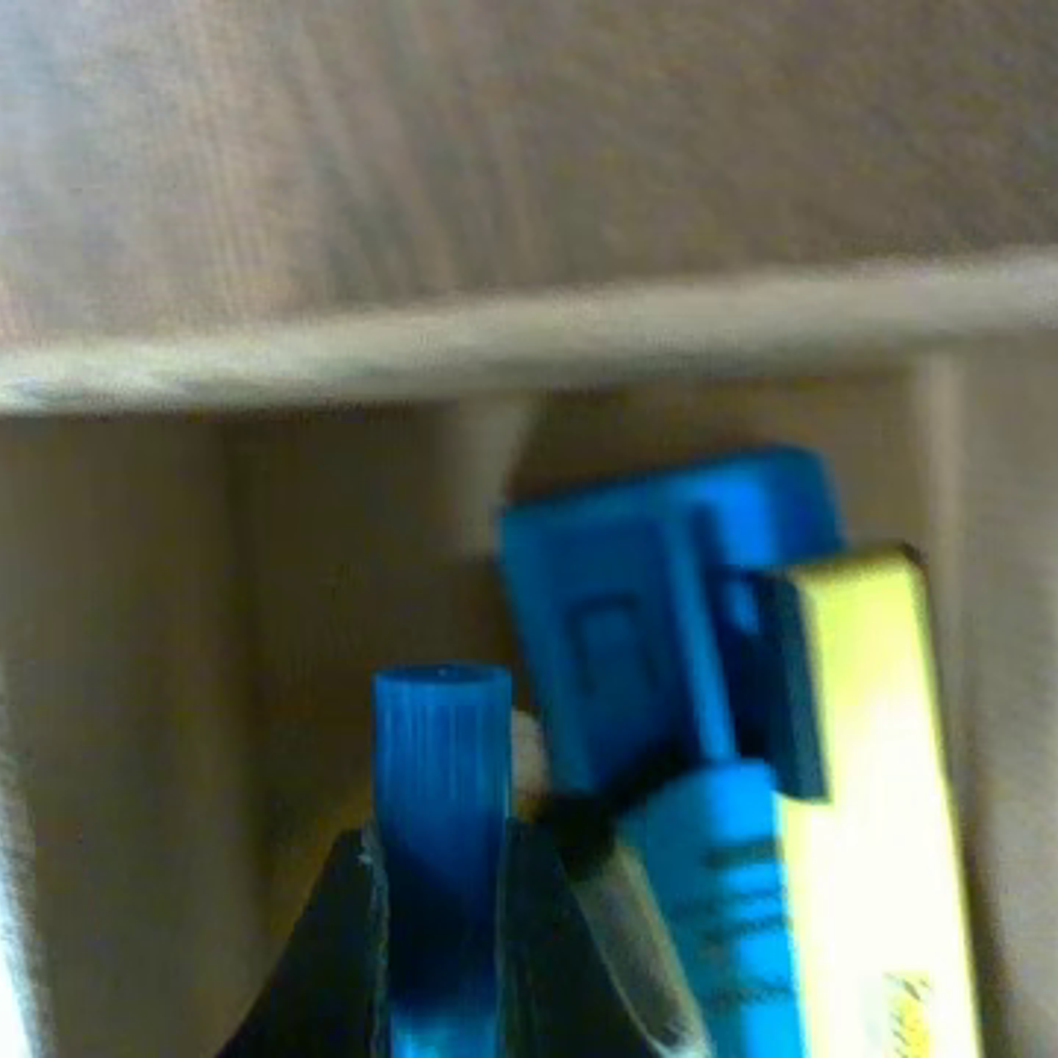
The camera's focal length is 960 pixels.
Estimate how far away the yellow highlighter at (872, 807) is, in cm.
13.6
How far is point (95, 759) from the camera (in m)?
0.098
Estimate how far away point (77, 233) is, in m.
0.164
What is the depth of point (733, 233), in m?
0.169
